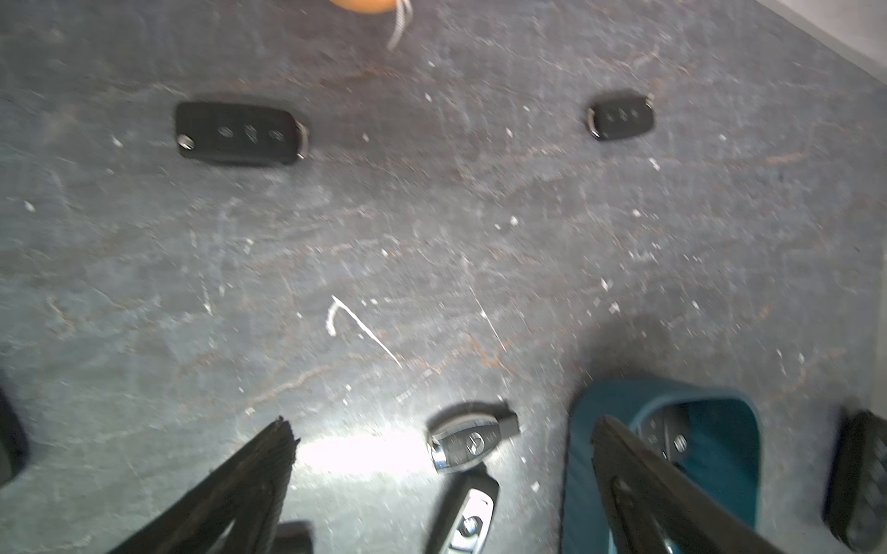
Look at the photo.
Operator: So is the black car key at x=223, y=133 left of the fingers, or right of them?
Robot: The black car key at x=223, y=133? left.
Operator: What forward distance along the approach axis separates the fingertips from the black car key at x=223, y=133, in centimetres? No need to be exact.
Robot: The black car key at x=223, y=133 is 13 cm ahead.
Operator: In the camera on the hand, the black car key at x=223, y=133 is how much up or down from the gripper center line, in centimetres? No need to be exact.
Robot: Just 7 cm up.
